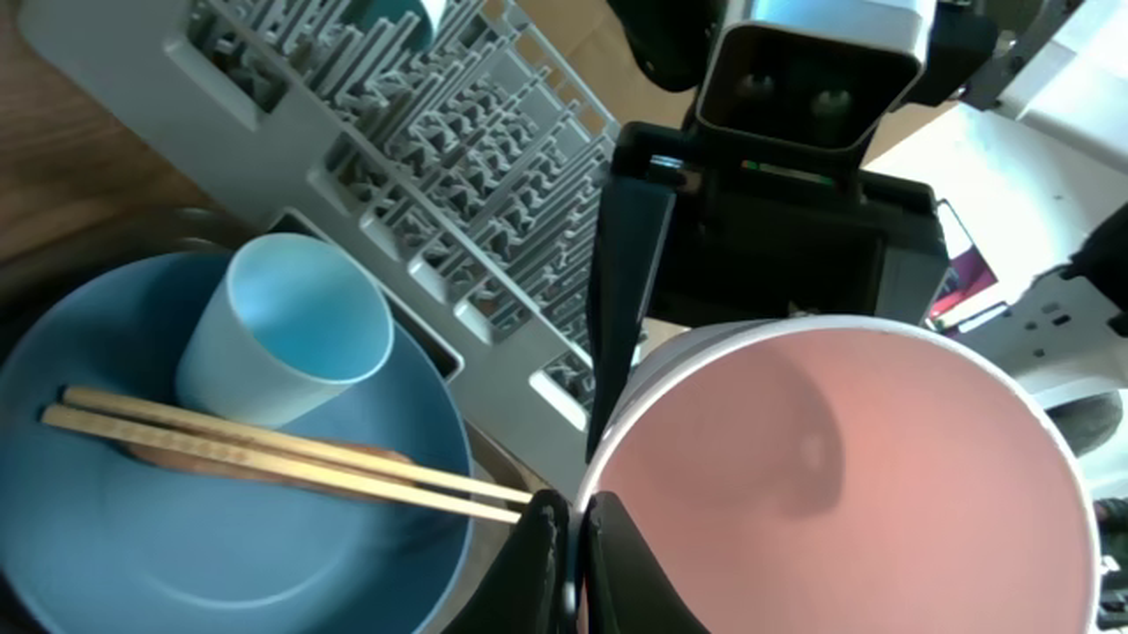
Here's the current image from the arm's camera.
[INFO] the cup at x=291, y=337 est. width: 3 inches
